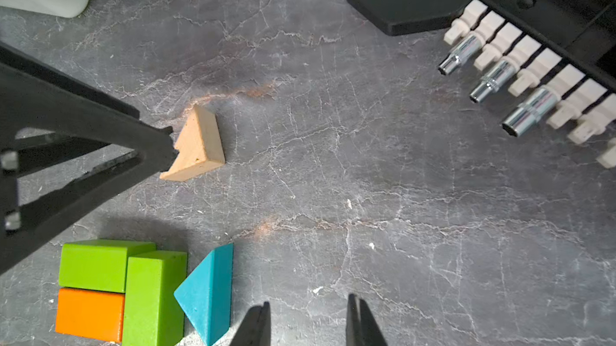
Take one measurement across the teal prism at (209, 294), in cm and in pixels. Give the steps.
Actual span ≈ 3.9 cm
Endpoints: (174, 293), (231, 295)
Apparent span = √((231 - 174)² + (295 - 293)²) = 57 px
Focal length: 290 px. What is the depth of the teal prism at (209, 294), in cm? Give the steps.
Distance from the camera = focal length × actual span / apparent span = 290 × 3.9 / 57 = 19.8 cm
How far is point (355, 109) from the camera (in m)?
0.215
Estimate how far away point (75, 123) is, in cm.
11.1
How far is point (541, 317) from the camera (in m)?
0.174
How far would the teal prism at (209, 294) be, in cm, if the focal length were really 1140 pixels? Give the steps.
Distance from the camera = focal length × actual span / apparent span = 1140 × 3.9 / 57 = 78.0 cm
